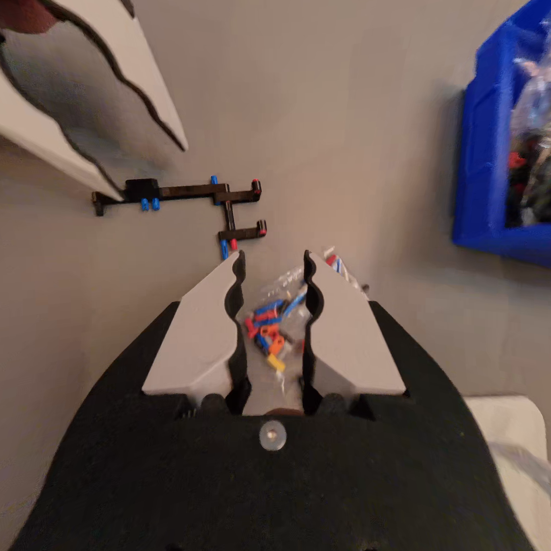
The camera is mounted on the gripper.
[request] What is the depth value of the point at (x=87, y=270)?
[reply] 17.5 cm
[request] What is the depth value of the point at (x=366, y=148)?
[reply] 23.2 cm
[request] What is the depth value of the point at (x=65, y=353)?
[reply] 16.7 cm
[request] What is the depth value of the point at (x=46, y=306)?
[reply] 16.8 cm
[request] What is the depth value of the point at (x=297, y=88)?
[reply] 22.4 cm
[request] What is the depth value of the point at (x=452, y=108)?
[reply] 25.7 cm
